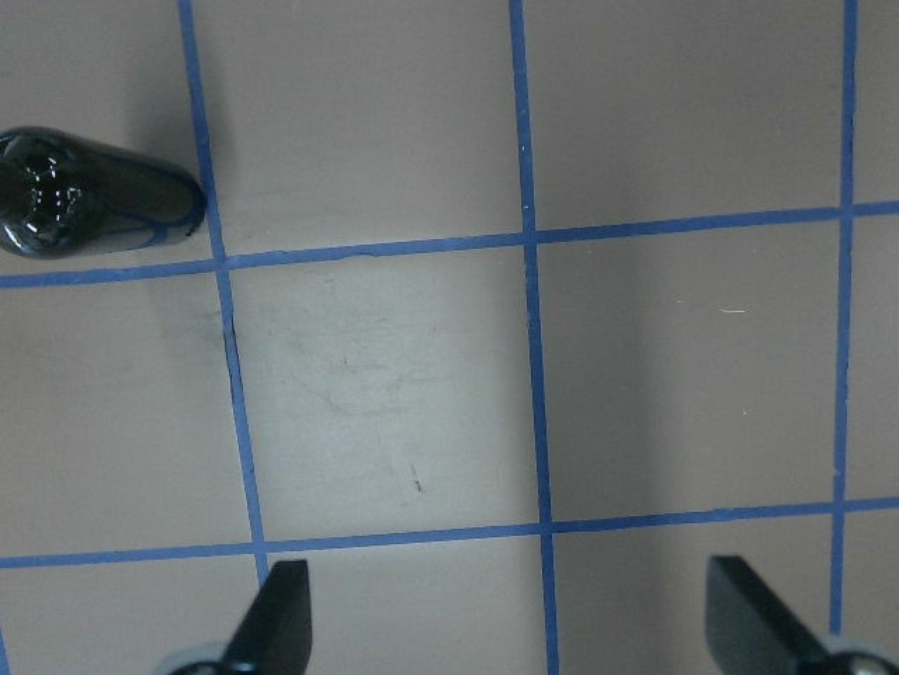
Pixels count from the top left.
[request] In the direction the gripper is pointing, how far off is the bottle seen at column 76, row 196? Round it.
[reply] Approx. 20 centimetres.
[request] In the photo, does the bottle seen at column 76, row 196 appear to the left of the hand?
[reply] Yep.
